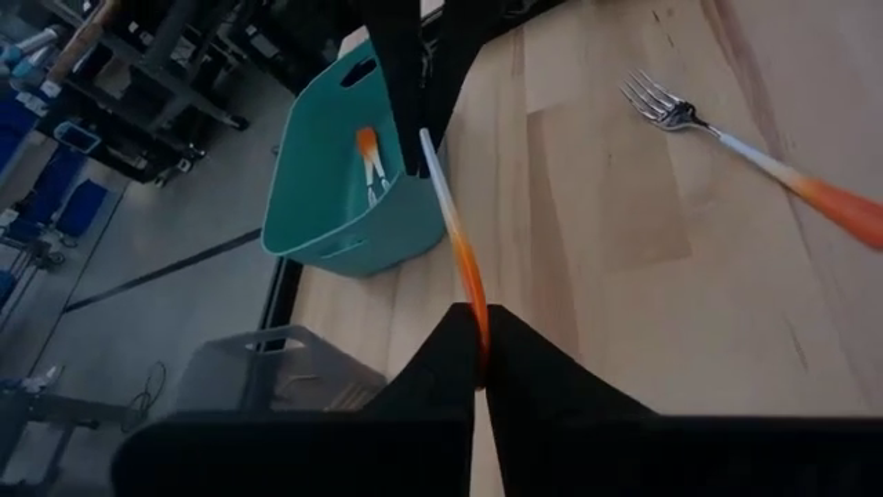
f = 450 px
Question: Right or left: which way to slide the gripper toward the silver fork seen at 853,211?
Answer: Right

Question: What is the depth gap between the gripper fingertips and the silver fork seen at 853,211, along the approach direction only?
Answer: ~9.8 centimeters

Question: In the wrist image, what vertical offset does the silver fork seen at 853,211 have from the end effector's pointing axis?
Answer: Up 0.4 centimeters

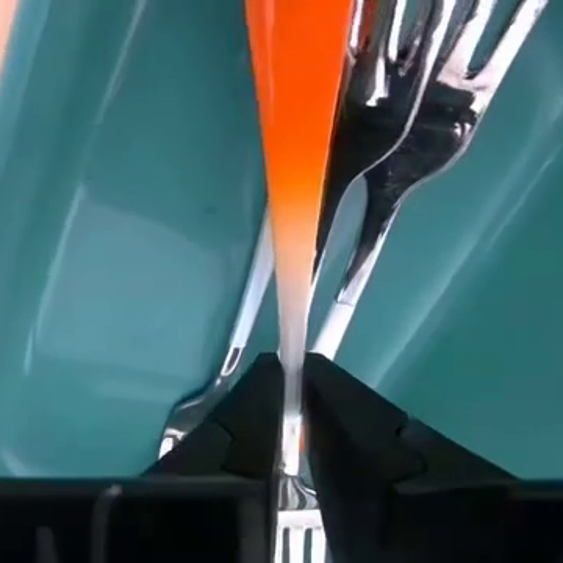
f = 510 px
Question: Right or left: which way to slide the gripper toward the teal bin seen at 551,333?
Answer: Right

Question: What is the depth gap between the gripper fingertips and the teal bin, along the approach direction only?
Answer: ~2.4 centimeters

